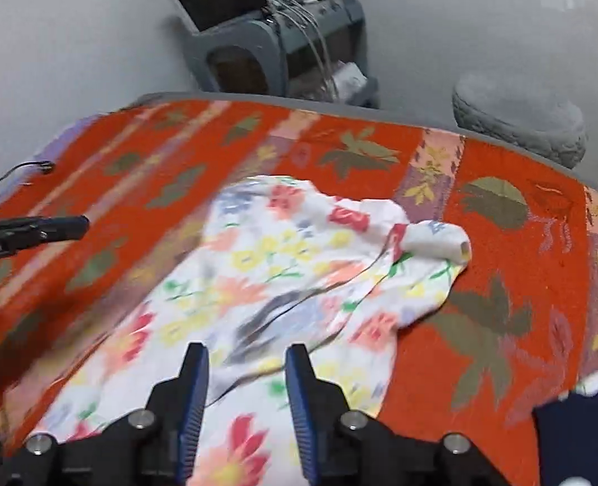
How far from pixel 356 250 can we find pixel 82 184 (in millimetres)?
600

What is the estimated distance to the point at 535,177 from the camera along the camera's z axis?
0.35 metres

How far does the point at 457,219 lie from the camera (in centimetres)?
33.9

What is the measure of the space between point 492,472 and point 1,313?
0.63m

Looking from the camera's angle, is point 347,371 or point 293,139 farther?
point 293,139

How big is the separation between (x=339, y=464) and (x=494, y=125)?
698 mm

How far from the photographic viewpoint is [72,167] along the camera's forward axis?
0.69 meters

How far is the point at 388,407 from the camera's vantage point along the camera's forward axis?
232 mm

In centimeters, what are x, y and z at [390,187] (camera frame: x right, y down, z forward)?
(10.8, -6.5, 39.1)

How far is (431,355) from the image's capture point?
0.25 m

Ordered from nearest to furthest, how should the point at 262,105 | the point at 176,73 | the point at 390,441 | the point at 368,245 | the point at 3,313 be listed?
the point at 390,441 < the point at 368,245 < the point at 3,313 < the point at 262,105 < the point at 176,73

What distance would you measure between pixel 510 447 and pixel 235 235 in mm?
315

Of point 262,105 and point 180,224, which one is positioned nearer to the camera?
point 180,224

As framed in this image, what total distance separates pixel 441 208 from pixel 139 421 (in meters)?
0.35

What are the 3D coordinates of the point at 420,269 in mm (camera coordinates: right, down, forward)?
(107, 21, 288)

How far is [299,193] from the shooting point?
348mm

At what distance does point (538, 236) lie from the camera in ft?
0.98

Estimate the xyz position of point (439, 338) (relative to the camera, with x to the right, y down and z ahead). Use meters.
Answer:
(0.118, 0.076, 0.261)

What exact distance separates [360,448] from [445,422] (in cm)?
18.8

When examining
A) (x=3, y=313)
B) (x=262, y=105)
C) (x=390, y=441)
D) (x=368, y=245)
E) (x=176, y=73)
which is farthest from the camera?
(x=176, y=73)

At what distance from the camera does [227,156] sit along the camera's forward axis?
526mm

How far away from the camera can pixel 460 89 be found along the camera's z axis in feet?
2.20

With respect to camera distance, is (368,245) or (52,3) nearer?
(368,245)
